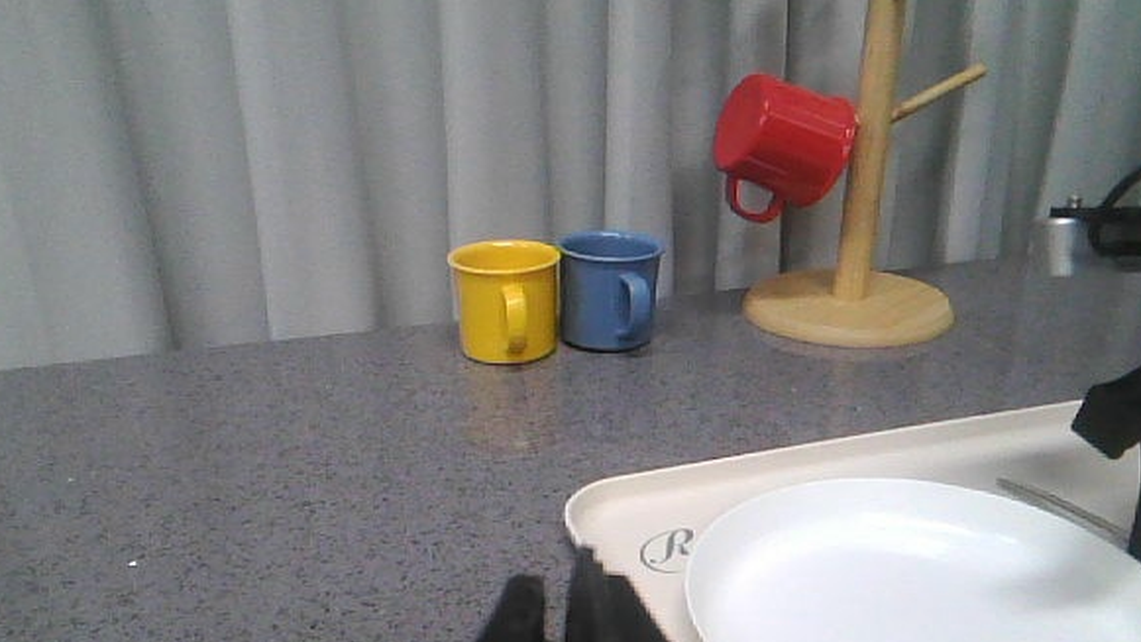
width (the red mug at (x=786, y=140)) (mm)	90
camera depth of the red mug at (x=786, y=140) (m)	0.62
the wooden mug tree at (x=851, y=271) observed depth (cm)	71
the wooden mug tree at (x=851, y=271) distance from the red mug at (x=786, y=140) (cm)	13
